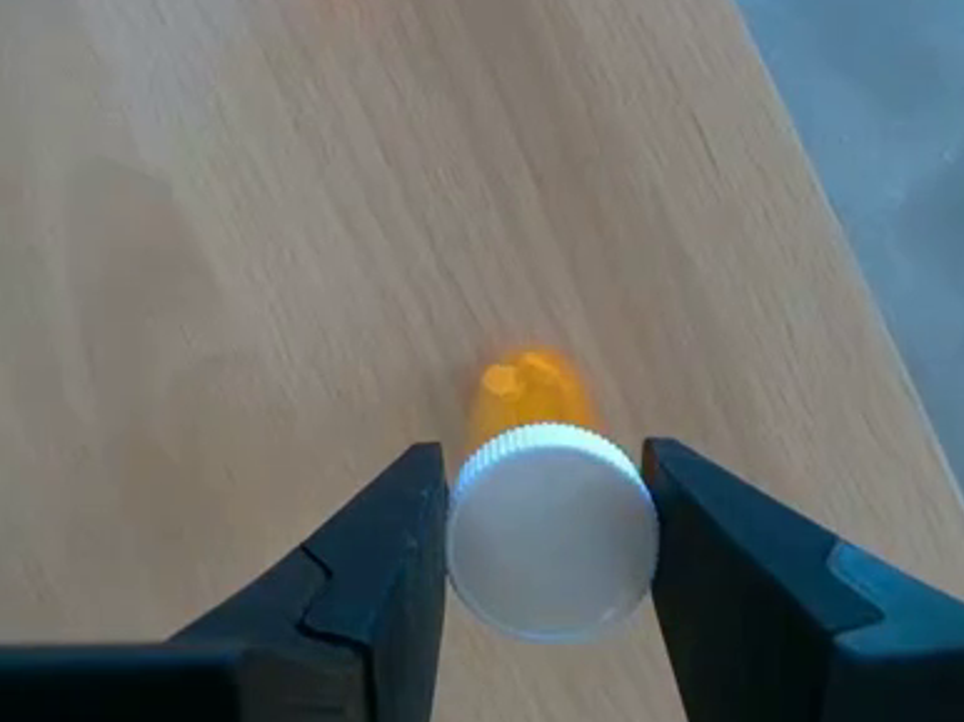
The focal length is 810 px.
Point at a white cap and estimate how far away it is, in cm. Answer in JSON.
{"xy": [553, 533], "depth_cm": 9.5}
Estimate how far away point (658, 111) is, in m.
0.159
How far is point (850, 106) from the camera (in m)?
1.183
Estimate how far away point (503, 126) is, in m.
0.156
